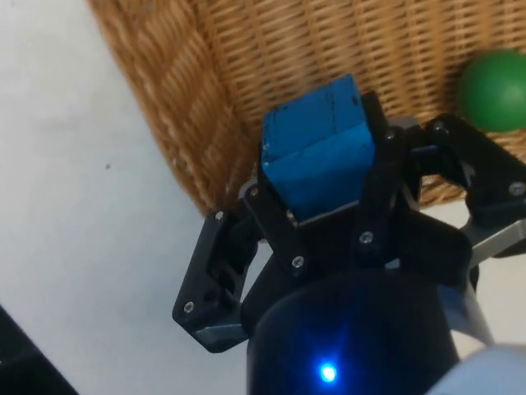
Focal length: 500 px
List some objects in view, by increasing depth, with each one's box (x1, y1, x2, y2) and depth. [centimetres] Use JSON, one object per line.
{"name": "green ball", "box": [457, 49, 526, 132], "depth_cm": 25.7}
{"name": "brown wicker basket", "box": [89, 0, 526, 211], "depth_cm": 28.4}

